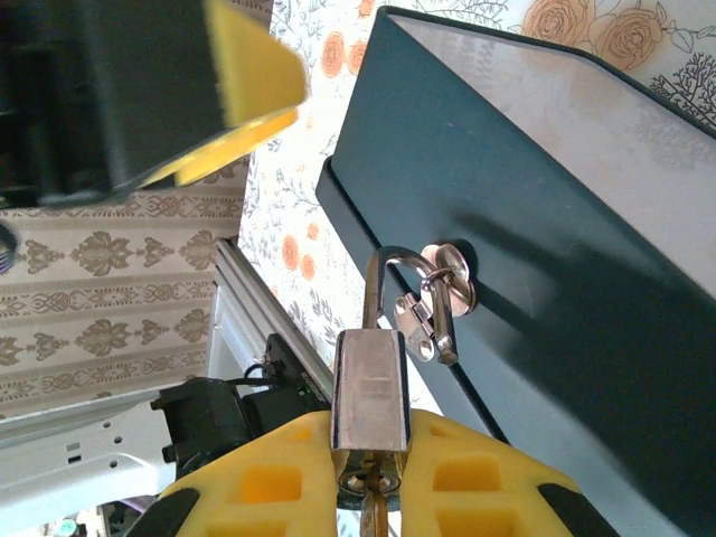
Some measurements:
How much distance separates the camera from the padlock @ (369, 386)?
0.084m
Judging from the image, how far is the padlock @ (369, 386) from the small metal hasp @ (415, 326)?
0.039m
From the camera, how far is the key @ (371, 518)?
0.080m
